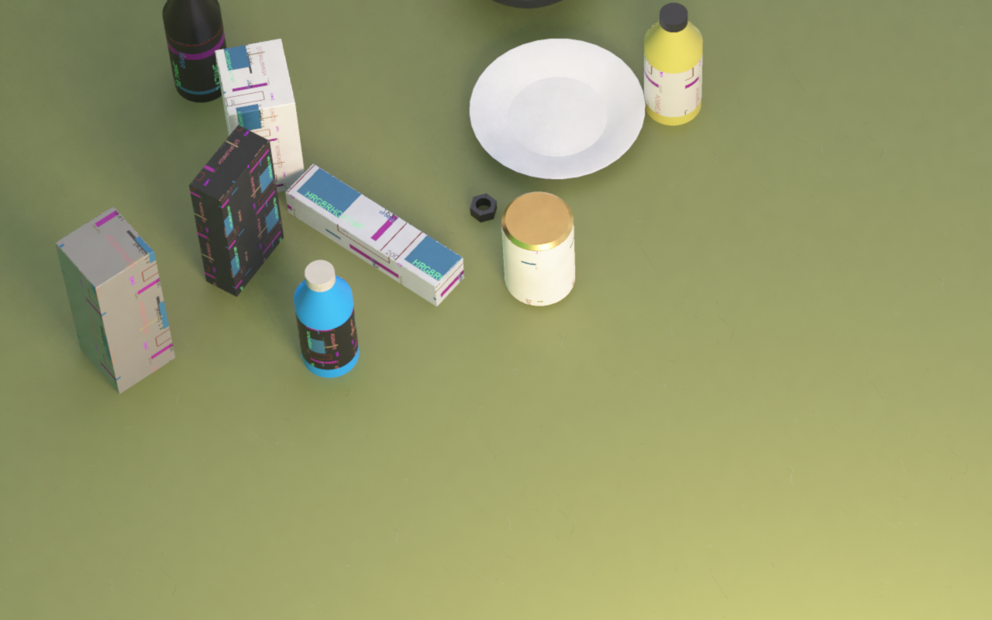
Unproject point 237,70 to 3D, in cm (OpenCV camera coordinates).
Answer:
(-27.0, -25.1, 376.1)

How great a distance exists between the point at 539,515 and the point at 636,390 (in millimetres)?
178

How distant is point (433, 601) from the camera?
357.2cm

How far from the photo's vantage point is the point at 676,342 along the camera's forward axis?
3.73 m

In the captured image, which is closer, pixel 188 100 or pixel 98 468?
pixel 98 468

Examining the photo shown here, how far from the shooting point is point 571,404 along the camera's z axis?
145.44 inches

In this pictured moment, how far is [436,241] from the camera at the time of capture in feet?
12.36

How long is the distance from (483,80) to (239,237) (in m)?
0.36

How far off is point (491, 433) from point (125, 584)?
1.324ft

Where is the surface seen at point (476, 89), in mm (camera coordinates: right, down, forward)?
(-21, -239, 3900)

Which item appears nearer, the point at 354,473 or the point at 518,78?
the point at 354,473

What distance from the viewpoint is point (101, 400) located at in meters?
3.72

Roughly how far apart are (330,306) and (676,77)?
472mm

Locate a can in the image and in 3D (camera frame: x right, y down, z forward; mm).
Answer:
(539, 249), at (44, -62, 3673)

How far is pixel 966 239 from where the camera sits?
3791mm

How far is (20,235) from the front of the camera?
3837mm

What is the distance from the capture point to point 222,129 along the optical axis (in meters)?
3.91
